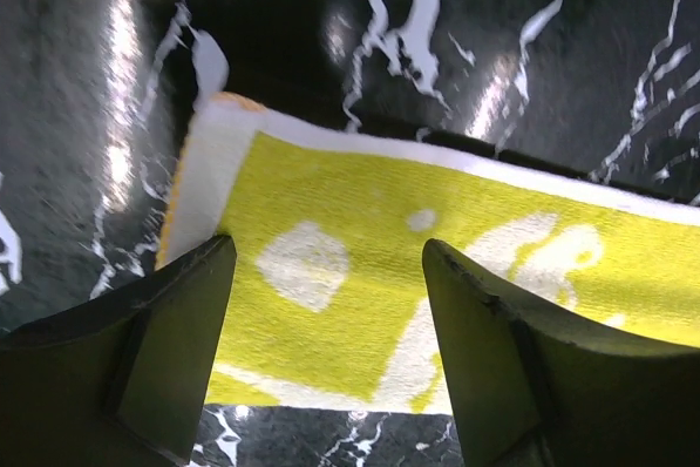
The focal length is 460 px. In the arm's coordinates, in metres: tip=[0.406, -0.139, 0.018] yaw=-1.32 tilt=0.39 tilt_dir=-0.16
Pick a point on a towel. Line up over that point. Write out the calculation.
Towel: pixel (331, 214)
Spot straight below the gripper: (323, 242)
Gap right in the picture: about 0.003 m
Gap up in the picture: about 0.011 m
Picture right, in the arm's axes = (cos(yaw), sin(yaw)) = (cos(-1.32), sin(-1.32)) = (0.248, -0.969)
Picture up, in the arm's axes = (-sin(yaw), cos(yaw)) = (0.969, 0.248)
Move = gap right * picture right + gap up * picture up = 0.003 * (0.248, -0.969) + 0.011 * (0.969, 0.248) = (0.011, 0.000) m
Target = tip + move = (0.406, -0.139) + (0.011, 0.000) = (0.417, -0.139) m
Distance to move = sqrt(0.011^2 + 0.000^2) = 0.011 m
Already lined up (within 0.02 m)? 0.011 < 0.02, so yes
